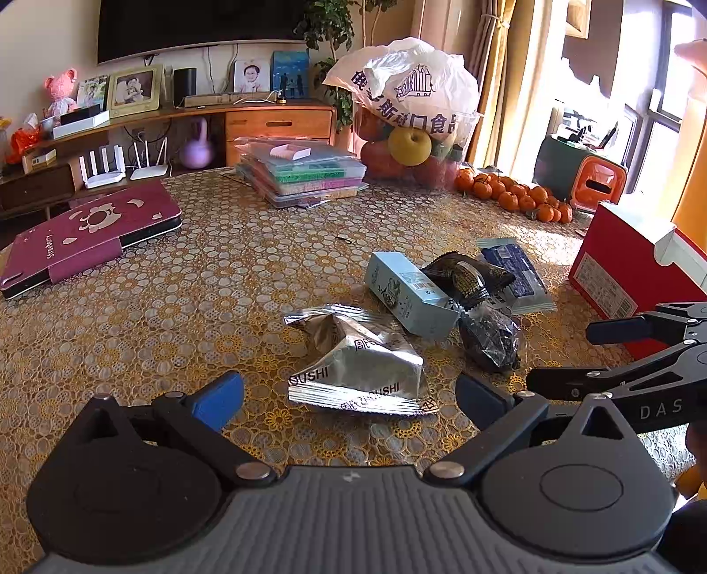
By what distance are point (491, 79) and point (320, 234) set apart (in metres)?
1.421

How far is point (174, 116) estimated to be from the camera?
1202 mm

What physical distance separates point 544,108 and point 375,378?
1.786 m

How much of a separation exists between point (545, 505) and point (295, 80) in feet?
6.303

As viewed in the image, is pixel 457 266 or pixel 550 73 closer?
pixel 457 266

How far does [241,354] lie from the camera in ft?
0.718

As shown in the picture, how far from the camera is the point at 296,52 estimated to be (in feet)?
4.650

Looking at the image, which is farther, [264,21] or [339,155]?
[264,21]

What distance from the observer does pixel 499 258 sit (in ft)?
0.980

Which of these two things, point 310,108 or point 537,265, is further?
point 310,108

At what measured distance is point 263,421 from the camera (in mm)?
181

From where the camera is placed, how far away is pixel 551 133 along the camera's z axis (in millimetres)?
1383

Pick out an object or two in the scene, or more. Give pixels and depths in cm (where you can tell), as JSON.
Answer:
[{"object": "crumpled silver snack pouch", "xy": [358, 367], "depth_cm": 17.9}, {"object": "fruit bag", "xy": [409, 111], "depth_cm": 41.3}, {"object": "black snack packet", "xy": [469, 274], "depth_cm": 24.3}, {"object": "maroon tablet case", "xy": [89, 232], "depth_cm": 29.3}, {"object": "dark clear-wrapped packet", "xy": [488, 338]}, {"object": "blue-and-white packet", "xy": [519, 272]}]

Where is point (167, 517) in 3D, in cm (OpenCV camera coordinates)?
(-3.1, 3.8, 4.1)

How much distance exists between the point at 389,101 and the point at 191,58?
5.172 feet

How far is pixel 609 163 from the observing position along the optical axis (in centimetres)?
49.6

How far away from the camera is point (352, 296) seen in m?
0.283

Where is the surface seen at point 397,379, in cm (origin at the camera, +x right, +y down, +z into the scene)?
(2.8, 5.1, 19.2)
